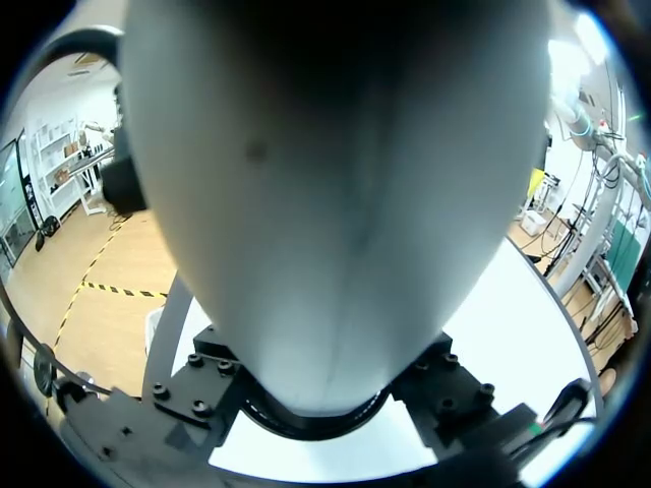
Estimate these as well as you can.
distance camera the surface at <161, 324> 7 in
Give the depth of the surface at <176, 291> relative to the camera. 9 in
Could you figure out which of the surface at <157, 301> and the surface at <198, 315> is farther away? The surface at <157, 301>
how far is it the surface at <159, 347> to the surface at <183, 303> 3 in
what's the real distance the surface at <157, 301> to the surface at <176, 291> 46 in
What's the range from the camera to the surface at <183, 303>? 8 in
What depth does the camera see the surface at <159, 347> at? 6 in
